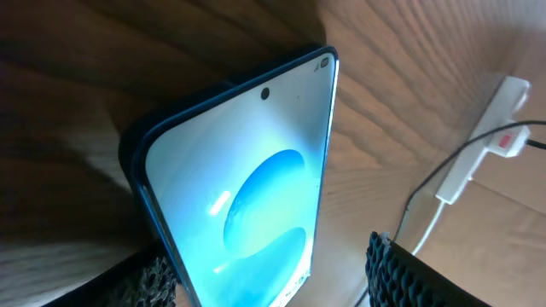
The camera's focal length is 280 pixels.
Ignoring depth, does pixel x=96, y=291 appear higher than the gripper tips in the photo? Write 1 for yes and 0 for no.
0
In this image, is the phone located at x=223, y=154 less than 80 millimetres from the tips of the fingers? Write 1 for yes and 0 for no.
1
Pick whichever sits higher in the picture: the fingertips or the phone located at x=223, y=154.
the phone located at x=223, y=154
